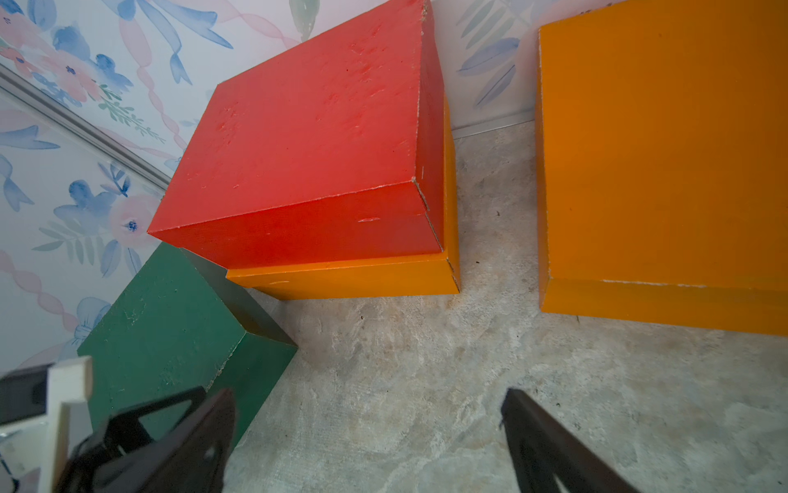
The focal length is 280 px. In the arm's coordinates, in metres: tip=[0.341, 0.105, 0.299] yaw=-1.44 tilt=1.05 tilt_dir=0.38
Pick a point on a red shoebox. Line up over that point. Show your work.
Red shoebox: pixel (308, 178)
Going straight down, the gripper lands at: (474, 418)
Error right in the picture ≈ -0.089 m
Error up in the picture ≈ 0.169 m
Picture right, in the arm's axes = (cos(yaw), sin(yaw)) = (cos(-1.44), sin(-1.44)) = (0.130, -0.991)
Picture up, in the arm's axes = (-sin(yaw), cos(yaw)) = (0.991, 0.130)
Move = error right × picture right + error up × picture up = -0.089 × (0.130, -0.991) + 0.169 × (0.991, 0.130) = (0.156, 0.110) m
Goal = tip + move = (0.341, 0.105) + (0.156, 0.110) = (0.497, 0.215) m
Length of the move = √(0.156² + 0.110²) = 0.191 m
Lined up already (within 0.02 m)? 0.191 ≥ 0.02, so no
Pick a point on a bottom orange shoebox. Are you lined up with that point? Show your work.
Bottom orange shoebox: pixel (414, 274)
Going straight down, the gripper lands at: (474, 418)
Error right in the picture ≈ -0.039 m
Error up in the picture ≈ 0.141 m
Picture right, in the arm's axes = (cos(yaw), sin(yaw)) = (cos(-1.44), sin(-1.44)) = (0.130, -0.991)
Picture up, in the arm's axes = (-sin(yaw), cos(yaw)) = (0.991, 0.130)
Move = error right × picture right + error up × picture up = -0.039 × (0.130, -0.991) + 0.141 × (0.991, 0.130) = (0.135, 0.057) m
Goal = tip + move = (0.341, 0.105) + (0.135, 0.057) = (0.476, 0.162) m
Length of the move = √(0.135² + 0.057²) = 0.147 m
Lined up (within 0.02 m)? 0.147 ≥ 0.02, so no
